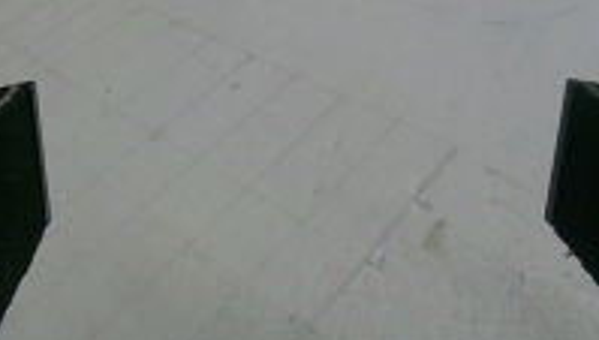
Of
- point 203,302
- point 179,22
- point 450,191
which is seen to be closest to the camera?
point 203,302

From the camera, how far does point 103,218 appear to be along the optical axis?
0.181 metres

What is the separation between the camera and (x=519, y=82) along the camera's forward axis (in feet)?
0.695

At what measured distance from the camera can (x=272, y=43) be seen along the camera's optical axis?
0.232 meters

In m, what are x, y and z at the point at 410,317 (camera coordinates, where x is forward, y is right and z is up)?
(0.158, 0.025, -0.033)

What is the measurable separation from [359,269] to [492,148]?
0.185ft

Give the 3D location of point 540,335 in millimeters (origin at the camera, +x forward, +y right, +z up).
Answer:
(154, 52, -36)

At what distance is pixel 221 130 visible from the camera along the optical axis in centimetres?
20.3

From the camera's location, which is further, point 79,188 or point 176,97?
point 176,97

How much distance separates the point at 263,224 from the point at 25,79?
110 millimetres

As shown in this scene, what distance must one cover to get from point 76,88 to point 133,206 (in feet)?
0.201

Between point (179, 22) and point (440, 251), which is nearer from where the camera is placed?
point (440, 251)

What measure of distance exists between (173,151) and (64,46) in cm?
7.6

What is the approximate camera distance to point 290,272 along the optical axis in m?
0.167

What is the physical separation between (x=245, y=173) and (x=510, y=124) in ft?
0.259

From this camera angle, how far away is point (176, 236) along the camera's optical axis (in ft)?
0.578

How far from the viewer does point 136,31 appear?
0.242 metres

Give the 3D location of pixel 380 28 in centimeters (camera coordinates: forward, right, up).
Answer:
(23.5, 2.9, 5.1)

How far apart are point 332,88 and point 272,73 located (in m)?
0.022

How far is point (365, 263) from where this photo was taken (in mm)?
169

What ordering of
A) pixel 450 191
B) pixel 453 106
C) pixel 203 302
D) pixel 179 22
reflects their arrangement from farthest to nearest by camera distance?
1. pixel 179 22
2. pixel 453 106
3. pixel 450 191
4. pixel 203 302

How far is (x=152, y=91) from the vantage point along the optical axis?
0.713 feet

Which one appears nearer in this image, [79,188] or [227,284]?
[227,284]
